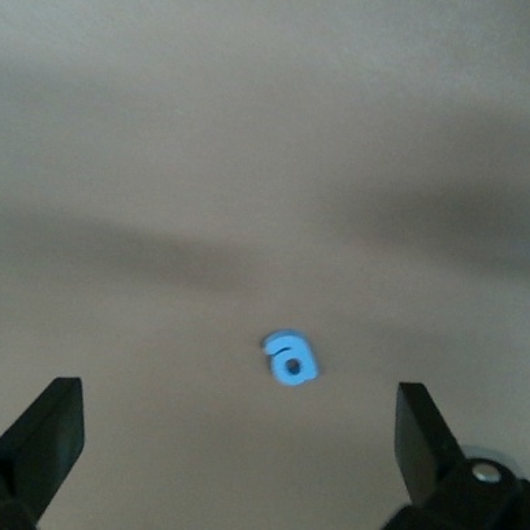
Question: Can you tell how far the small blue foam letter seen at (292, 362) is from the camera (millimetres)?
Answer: 313

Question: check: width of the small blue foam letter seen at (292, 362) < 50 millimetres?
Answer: yep

